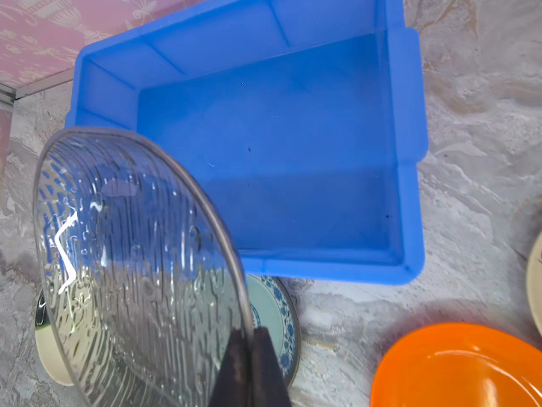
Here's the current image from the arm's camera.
1. What depth would a depth sensor at the camera report for pixel (250, 339)? Give it in inches.
3.6 inches
2. Please compare pixel (129, 85) and pixel (362, 394) and say which is nearer to the camera.
pixel (362, 394)
3. Distance of pixel (241, 341) from the lens? Give it in inches.
3.6 inches
4. what is distance of pixel (414, 265) to the camera
Give it in inches.
7.7 inches
5. camera to pixel (10, 57) distance pls
Give it in inches.
18.6 inches
6. Quick one: depth of pixel (428, 47)? Give it in inches.
11.6 inches
7. how far away is pixel (428, 47) from pixel (250, 339)
Give it in inches.
12.5 inches
